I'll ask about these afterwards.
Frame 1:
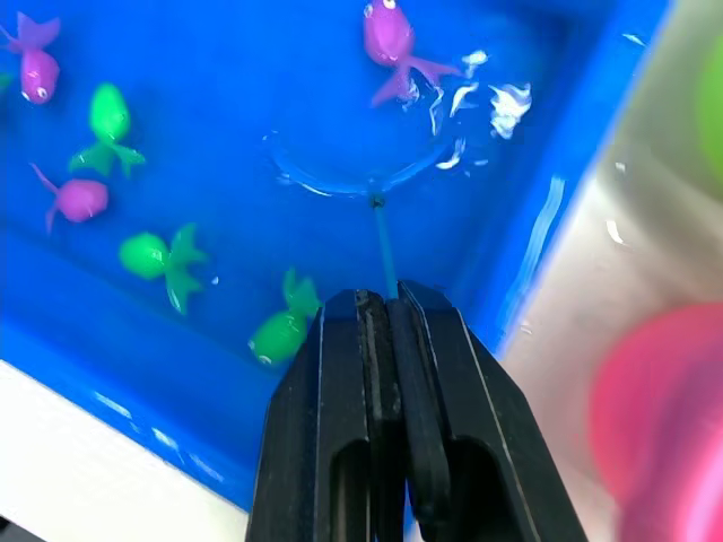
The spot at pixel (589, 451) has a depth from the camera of 17.4 centimetres.
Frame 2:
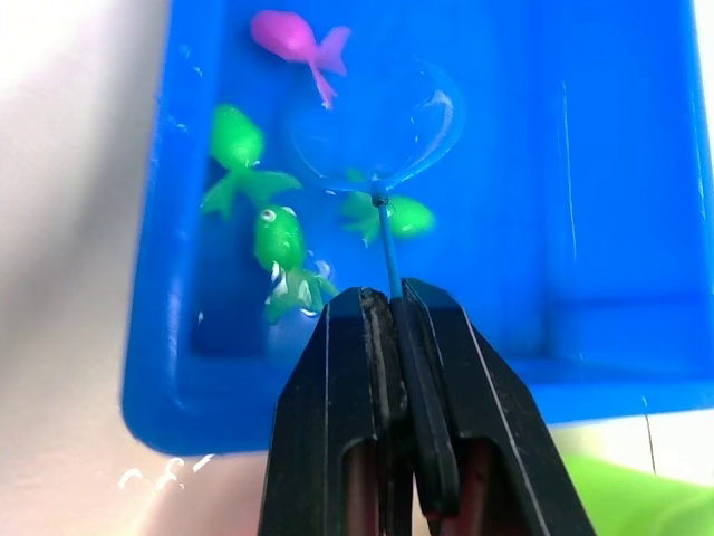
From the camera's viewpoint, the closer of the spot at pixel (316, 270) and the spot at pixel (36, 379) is the spot at pixel (36, 379).
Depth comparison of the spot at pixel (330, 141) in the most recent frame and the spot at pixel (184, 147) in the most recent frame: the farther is the spot at pixel (330, 141) in the most recent frame.
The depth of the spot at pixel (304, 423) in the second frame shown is 5.8 centimetres.
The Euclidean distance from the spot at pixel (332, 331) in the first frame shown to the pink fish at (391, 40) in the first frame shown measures 13.1 centimetres.
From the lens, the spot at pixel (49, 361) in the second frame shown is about 13.1 centimetres away.
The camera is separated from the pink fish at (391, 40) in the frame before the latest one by 16.1 centimetres.
